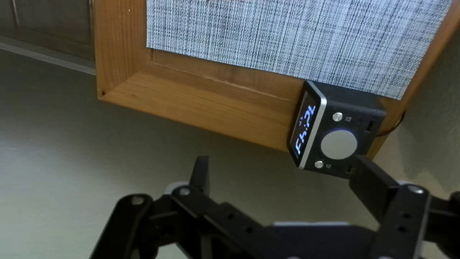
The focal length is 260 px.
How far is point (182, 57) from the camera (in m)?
0.345
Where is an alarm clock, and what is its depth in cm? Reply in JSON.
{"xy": [337, 133], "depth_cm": 28.8}
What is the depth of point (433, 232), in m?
0.115
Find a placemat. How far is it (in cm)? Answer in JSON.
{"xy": [287, 40], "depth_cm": 31.2}
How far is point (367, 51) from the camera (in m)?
0.304
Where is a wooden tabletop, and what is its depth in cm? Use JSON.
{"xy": [201, 104], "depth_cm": 37.5}
